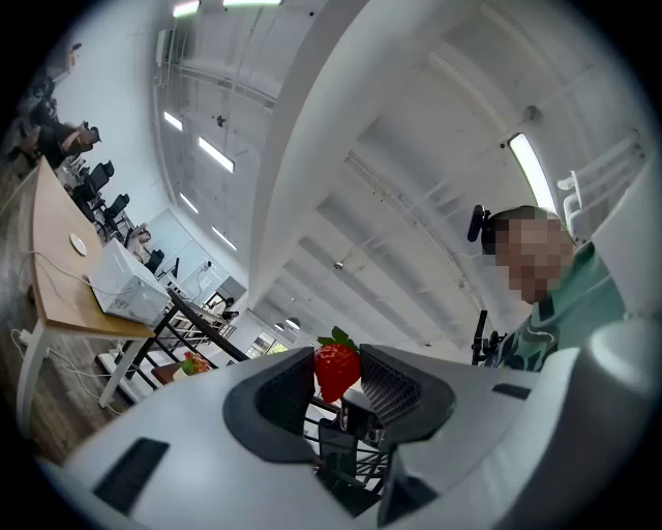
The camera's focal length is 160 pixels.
Find the difference in distance from the camera, point <284, 289> versus point <351, 199>. (in centimeters) Don't use digits. four hundred thirteen centimetres
Find the difference in distance from the camera, point <234, 335> versus point <471, 262>. (in centimeters) Don't use digits. four hundred eighty-two centimetres
Find the difference in distance from the camera, point <446, 282> versus point <326, 128>. (in centimeters) Don't use digits. one hundred sixty-three centimetres
How far does point <373, 242> lie from the point of view of this shot, in centimeters? Don't use digits. two hundred ninety-nine centimetres
Point <373, 242> is how far from point <471, 262>, in centimeters? Don't use digits. one hundred seventy-eight centimetres
